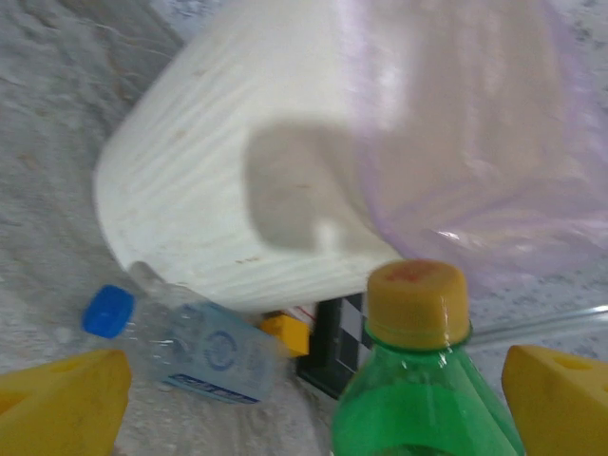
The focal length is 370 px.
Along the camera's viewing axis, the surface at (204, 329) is 26.6 cm out.
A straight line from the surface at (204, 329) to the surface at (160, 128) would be 14.0 cm long.
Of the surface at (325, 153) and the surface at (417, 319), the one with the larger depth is the surface at (325, 153).
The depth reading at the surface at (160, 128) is 23.1 cm.
